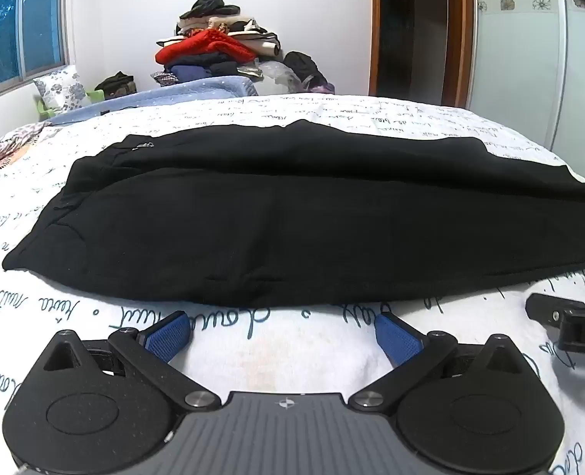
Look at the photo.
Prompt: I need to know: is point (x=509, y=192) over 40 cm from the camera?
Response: No.

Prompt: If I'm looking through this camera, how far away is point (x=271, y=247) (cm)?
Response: The distance from the camera to point (x=271, y=247) is 16.6 cm.

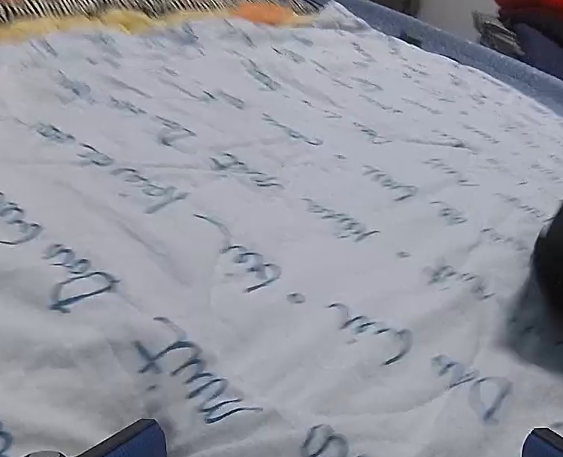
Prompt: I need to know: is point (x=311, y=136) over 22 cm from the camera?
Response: Yes.

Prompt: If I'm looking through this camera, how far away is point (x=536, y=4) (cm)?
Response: The distance from the camera to point (x=536, y=4) is 199.1 cm.

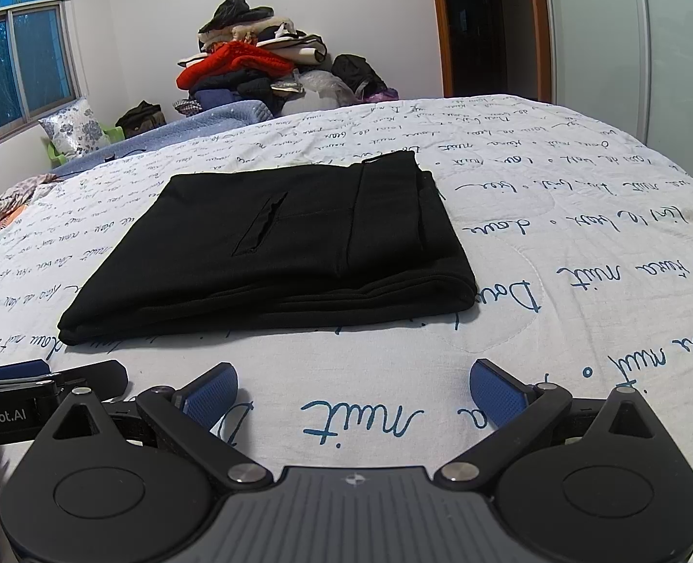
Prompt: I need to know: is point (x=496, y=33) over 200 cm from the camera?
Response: Yes.

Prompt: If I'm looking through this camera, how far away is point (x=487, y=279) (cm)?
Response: The distance from the camera to point (x=487, y=279) is 18.1 cm.

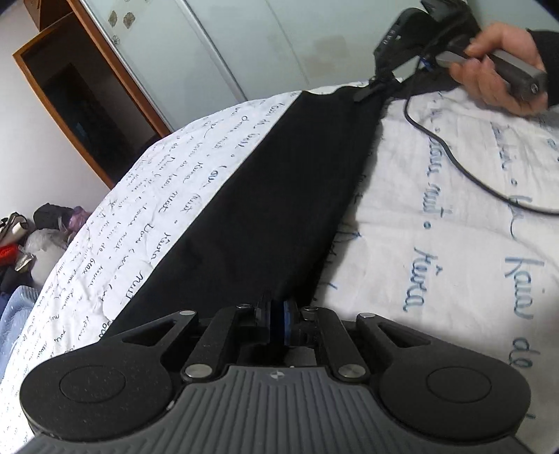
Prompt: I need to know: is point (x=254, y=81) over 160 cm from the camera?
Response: No.

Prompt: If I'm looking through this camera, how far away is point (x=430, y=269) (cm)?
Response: The distance from the camera to point (x=430, y=269) is 13.6 cm.

